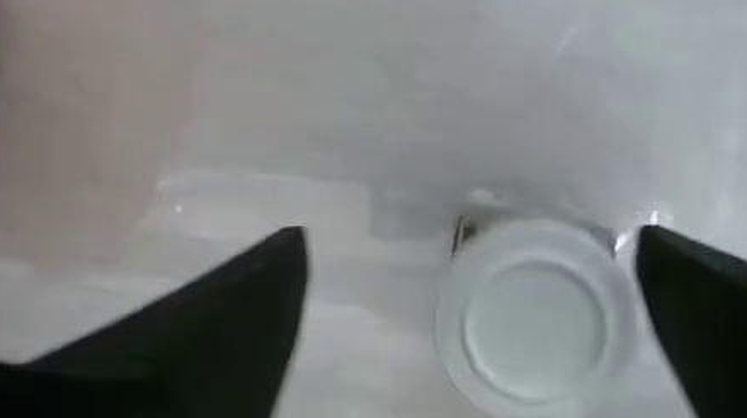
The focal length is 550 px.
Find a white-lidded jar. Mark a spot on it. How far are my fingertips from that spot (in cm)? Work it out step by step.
Where the fingertips would meet: at (471, 249), depth: about 10.9 cm
White-lidded jar: at (533, 332), depth: about 12.7 cm
Forward = object depth - fingertip depth = 12.7 - 10.9 = 1.8 cm
Right of the fingertips: about 1.6 cm
Down from the fingertips: about 2.2 cm
Total distance = sqrt(forward^2 + right^2 + down^2) = sqrt(1.8^2 + 1.6^2 + 2.2^2) = 3.3 cm
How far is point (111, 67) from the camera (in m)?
0.245
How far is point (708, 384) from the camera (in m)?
0.083
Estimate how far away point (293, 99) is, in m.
0.237
